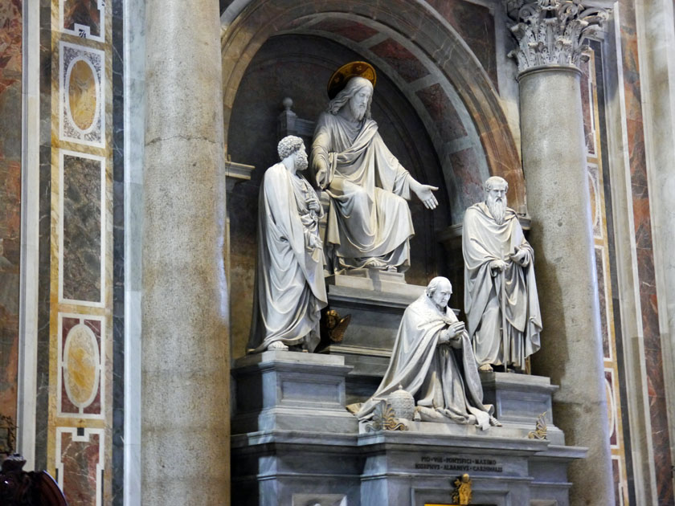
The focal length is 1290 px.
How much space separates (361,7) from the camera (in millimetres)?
14703

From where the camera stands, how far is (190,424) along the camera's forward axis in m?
11.2

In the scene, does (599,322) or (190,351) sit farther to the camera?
(599,322)

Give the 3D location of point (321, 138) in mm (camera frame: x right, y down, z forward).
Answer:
(-180, -1250, 14094)

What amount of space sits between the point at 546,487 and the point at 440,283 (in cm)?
263

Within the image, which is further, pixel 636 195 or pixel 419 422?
pixel 636 195

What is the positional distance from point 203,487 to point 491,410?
3.20m

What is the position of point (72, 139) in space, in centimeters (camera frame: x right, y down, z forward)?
(-249, -107, 1213)

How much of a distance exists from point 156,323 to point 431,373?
280 centimetres

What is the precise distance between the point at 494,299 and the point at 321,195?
222 centimetres

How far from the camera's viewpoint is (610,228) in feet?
53.0

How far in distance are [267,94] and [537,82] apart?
330 centimetres

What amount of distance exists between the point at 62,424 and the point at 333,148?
179 inches

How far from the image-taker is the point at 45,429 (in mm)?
11391

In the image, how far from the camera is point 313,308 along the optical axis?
1259 centimetres

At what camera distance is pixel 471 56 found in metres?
15.4

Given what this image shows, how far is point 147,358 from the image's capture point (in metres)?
11.5

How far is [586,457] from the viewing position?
14320 millimetres

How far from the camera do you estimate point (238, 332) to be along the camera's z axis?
13.5m

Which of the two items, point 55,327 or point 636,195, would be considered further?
point 636,195

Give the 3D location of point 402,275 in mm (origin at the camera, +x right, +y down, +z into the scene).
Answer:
(702, 248, 14008)
